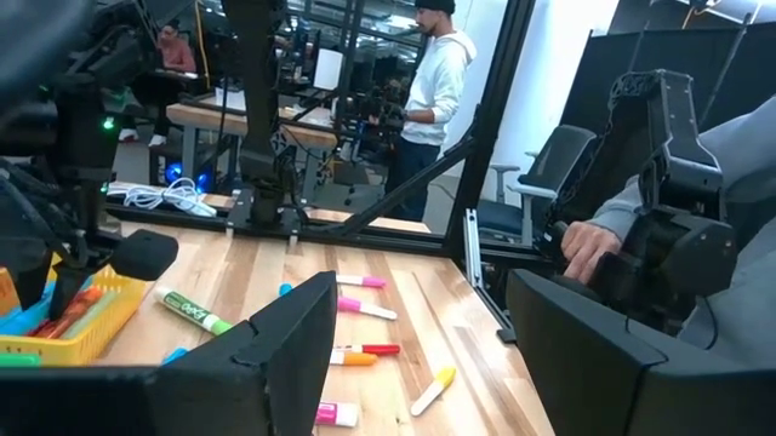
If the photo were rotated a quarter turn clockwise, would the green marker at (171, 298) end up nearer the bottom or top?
top
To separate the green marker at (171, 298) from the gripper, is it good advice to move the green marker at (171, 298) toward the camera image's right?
no
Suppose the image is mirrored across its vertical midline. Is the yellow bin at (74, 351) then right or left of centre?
right
